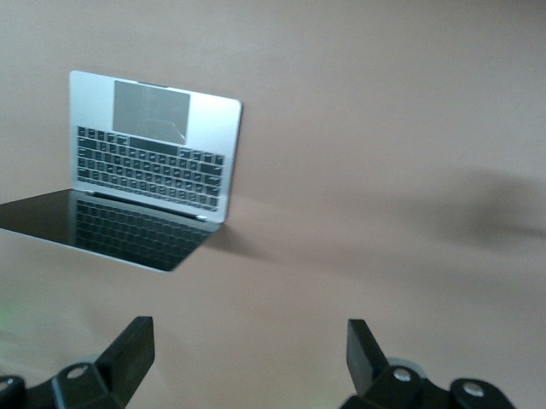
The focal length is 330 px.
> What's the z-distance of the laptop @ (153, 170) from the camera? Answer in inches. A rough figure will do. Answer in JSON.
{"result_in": 23}
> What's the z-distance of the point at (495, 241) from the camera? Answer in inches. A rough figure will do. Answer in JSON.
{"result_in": 21}
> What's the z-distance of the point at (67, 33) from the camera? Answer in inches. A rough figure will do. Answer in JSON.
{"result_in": 22}
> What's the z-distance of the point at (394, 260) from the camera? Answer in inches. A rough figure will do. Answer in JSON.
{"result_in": 22}
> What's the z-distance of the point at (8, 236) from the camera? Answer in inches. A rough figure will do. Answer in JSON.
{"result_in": 27}
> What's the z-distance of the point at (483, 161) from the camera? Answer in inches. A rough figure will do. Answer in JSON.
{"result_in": 20}
